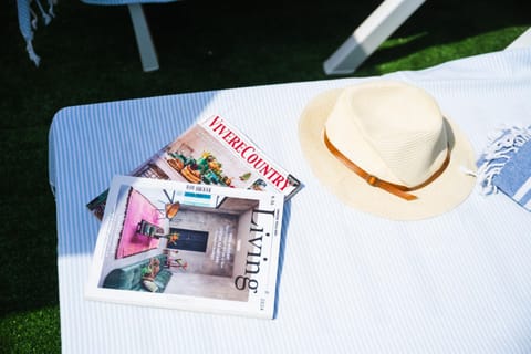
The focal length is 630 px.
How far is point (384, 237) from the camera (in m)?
0.94
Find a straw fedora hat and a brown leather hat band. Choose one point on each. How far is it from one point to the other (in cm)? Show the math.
Straw fedora hat: pixel (387, 151), depth: about 92.4 cm
Brown leather hat band: pixel (383, 183), depth: about 95.3 cm
Gap in the image plane: about 4.8 cm
Depth gap = 95.3 - 92.4 = 2.9 cm
Distance = sqrt(gap in the image plane^2 + depth gap^2) = sqrt(4.8^2 + 2.9^2) = 5.6 cm
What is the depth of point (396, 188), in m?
0.96
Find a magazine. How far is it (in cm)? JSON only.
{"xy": [214, 162], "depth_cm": 95.4}
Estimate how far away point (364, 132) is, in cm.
92.3
